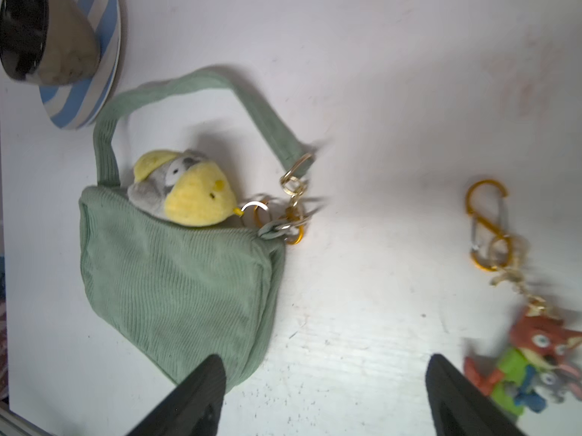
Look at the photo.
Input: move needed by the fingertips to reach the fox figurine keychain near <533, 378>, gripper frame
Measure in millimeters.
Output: 113 right, then 45 down, then 27 forward
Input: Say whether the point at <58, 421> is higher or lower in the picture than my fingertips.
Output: lower
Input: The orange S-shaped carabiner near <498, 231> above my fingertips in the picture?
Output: yes
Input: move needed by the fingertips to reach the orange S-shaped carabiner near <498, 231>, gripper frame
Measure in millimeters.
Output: 105 right, then 15 up, then 75 forward
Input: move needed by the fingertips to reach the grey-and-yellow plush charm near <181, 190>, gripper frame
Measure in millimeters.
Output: 109 left, then 24 up, then 117 forward
